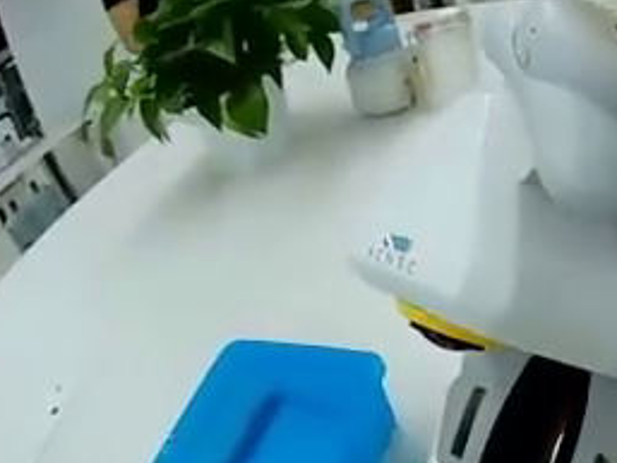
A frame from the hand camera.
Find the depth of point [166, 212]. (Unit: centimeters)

76.0

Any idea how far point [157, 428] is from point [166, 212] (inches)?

16.9

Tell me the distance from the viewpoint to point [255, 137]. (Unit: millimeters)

700

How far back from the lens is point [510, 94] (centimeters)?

9.1

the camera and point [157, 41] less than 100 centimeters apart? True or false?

true

